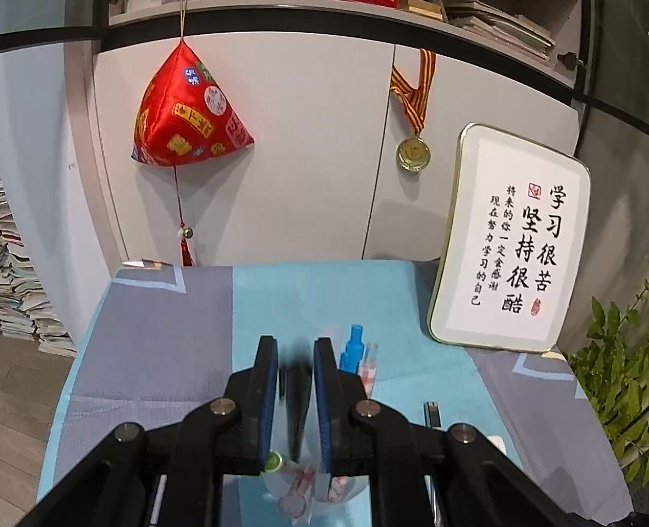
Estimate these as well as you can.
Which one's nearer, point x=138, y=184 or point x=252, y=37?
point x=252, y=37
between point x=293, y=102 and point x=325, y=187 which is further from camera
point x=325, y=187
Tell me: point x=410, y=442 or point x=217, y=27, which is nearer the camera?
point x=410, y=442
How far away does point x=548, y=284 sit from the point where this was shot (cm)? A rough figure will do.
30 centimeters
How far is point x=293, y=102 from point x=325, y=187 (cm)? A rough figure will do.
17 centimeters
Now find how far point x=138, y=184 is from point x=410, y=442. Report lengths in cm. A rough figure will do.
61 centimeters
